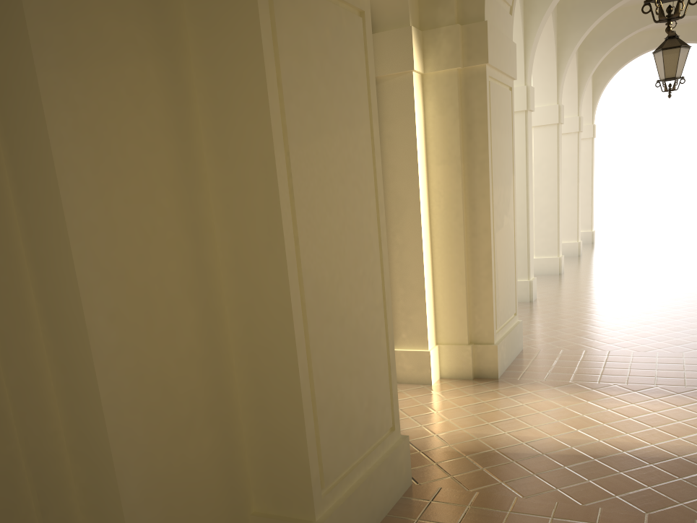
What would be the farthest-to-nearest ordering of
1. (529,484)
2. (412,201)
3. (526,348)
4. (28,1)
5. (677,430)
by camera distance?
(526,348)
(412,201)
(677,430)
(529,484)
(28,1)

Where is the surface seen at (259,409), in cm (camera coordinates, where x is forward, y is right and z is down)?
(370, -53, 88)

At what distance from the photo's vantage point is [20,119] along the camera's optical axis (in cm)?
279

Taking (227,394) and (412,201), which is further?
(412,201)

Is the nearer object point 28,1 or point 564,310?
point 28,1

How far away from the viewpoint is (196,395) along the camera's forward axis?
3428mm

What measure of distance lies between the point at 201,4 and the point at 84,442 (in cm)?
228

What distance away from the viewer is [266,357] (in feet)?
11.9

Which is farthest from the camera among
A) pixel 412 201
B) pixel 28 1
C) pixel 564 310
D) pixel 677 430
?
pixel 564 310

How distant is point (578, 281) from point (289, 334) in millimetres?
12383

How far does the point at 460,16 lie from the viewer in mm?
7405

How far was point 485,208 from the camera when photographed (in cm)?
751

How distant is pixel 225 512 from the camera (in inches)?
141

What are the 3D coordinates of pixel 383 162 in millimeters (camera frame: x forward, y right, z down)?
(7566, 409, -1122)

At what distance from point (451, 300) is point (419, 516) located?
366cm

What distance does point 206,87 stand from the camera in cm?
356

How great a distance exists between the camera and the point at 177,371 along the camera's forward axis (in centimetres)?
330

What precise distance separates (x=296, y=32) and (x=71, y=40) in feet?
4.07

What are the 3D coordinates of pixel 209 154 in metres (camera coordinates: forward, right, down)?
(3.61, -0.76, -0.58)

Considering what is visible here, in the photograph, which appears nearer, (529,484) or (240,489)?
(240,489)

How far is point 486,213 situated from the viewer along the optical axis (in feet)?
24.6

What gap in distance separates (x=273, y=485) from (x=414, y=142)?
184 inches

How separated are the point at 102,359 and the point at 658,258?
682 inches
